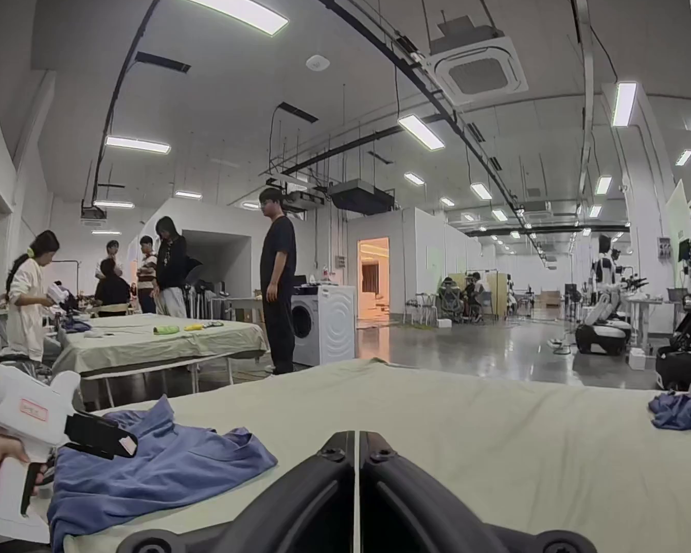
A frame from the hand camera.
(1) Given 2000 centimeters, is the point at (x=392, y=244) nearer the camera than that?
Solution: yep
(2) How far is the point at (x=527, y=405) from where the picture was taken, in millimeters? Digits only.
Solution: 632
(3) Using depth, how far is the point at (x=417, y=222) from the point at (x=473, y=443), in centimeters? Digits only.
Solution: 721.5
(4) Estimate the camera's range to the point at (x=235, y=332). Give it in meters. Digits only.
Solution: 1.649
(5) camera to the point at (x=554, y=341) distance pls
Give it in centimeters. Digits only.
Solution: 353.1
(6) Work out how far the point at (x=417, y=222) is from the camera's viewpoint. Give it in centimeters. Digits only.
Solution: 730.2
